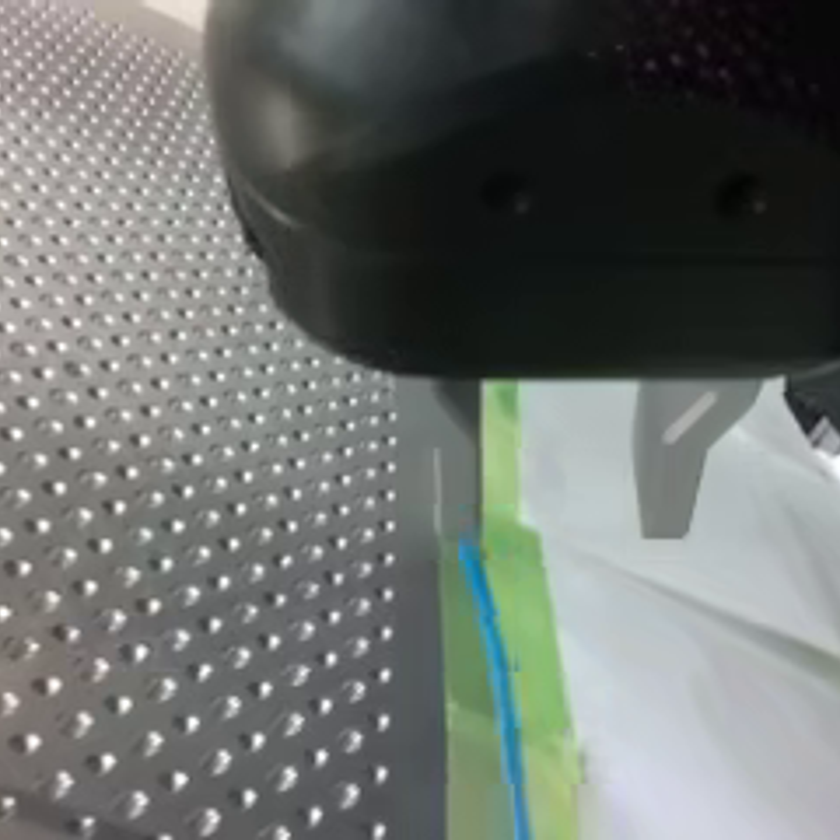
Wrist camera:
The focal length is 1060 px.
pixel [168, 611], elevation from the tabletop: 0.0 cm
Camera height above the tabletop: 25.2 cm
